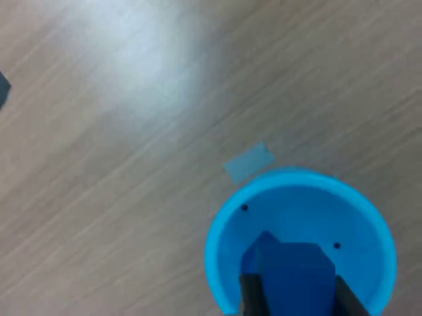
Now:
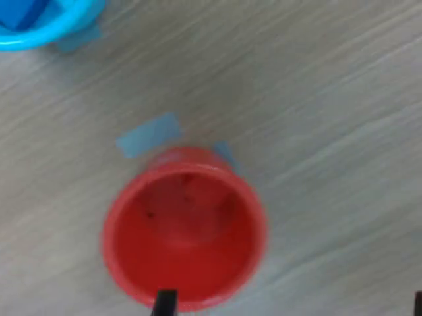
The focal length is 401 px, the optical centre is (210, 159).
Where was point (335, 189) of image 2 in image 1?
out of view
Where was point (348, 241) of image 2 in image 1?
out of view
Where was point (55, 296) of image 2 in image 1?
out of view
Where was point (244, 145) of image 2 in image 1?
out of view
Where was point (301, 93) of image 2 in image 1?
out of view
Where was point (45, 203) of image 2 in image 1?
out of view
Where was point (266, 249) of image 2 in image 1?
out of view
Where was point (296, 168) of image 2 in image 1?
out of view
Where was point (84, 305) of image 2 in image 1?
out of view
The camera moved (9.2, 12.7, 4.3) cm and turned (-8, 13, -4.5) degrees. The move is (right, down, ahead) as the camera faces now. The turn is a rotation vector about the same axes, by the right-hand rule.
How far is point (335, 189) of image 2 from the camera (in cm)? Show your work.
Match in image 1: out of view, so can't triangulate
Depth by eye ≈ 30.9 cm
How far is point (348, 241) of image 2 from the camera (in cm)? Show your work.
Match in image 1: out of view, so can't triangulate
Depth by eye ≈ 32.4 cm
